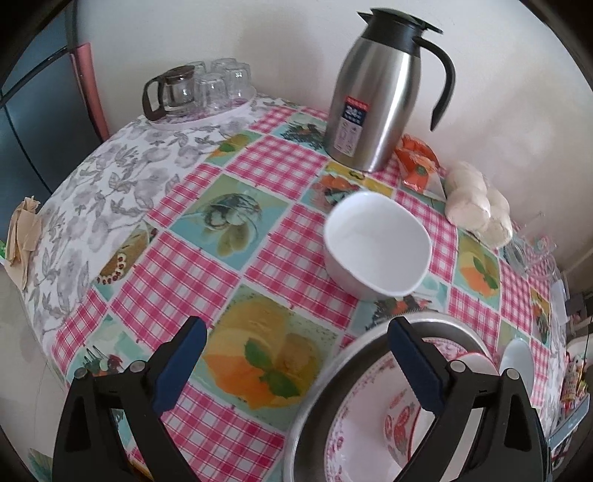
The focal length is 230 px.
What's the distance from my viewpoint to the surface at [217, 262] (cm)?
Somewhere near 24.0 centimetres.
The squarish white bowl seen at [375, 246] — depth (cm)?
About 26.8 centimetres from the camera.
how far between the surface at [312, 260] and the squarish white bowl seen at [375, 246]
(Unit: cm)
roughly 8.3 centimetres
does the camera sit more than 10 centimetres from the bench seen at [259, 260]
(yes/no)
yes
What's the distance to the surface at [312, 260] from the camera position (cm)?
Around 25.5 centimetres.
